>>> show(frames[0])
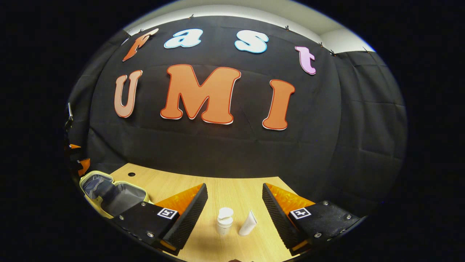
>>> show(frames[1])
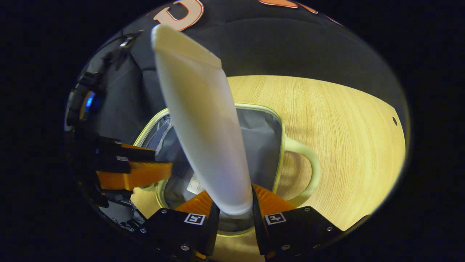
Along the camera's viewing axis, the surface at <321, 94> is 11.6 inches out.
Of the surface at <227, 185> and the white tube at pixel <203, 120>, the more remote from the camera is the surface at <227, 185>.
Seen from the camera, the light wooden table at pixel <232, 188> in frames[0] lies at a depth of 23.8 inches.
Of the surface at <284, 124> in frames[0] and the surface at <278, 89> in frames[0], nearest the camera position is the surface at <278, 89> in frames[0].
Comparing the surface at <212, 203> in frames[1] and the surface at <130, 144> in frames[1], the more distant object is the surface at <130, 144> in frames[1].
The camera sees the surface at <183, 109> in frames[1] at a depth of 2.4 inches.
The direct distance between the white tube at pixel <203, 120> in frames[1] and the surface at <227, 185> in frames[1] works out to 2.3 inches.
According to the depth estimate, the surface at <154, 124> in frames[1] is 13.6 inches from the camera.
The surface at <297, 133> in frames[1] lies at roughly 10.3 inches from the camera.
